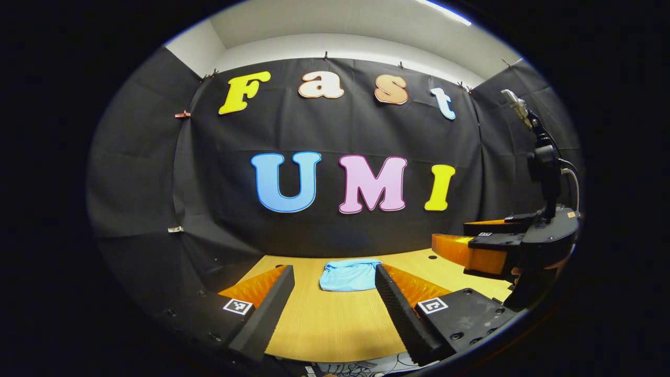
Q1. Need depth of pixel (209, 112) from the camera. I need it in cm.
A1. about 65.7 centimetres

Q2. Checking: how far is pixel (301, 247) from my camera right now in cm?
A2. about 85.0 centimetres

Q3. Let me know whether pixel (431, 257) is farther from the camera than 40 centimetres. (Y/N)
A3. Y

Q4. Range to pixel (212, 157) in cm?
A4. about 68.9 centimetres

Q5. Report the point-to-point distance between pixel (331, 95) and pixel (417, 132). I need it in cm.
A5. about 51.2 centimetres

Q6. What's the depth of pixel (417, 132) in this frame in cm?
A6. about 79.4 centimetres

Q7. the camera and pixel (344, 252) more than 49 centimetres apart? (Y/N)
A7. Y

Q8. From the camera, how far is pixel (331, 95) in cm?
A8. about 74.4 centimetres

